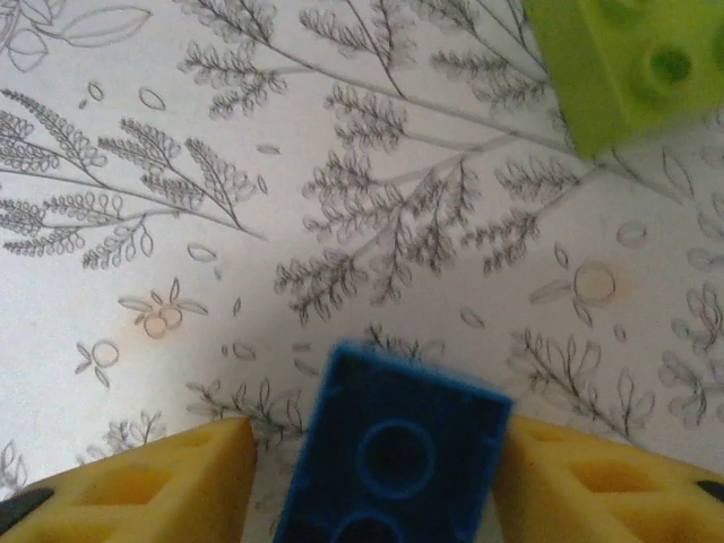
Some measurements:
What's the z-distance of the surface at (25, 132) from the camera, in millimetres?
99 millimetres.

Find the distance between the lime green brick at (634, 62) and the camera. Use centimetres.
8 centimetres.

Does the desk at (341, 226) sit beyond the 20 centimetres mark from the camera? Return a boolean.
False

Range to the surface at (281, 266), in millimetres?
97 millimetres.

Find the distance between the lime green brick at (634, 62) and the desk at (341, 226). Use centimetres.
6 centimetres.

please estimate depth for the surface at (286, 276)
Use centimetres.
10 centimetres.

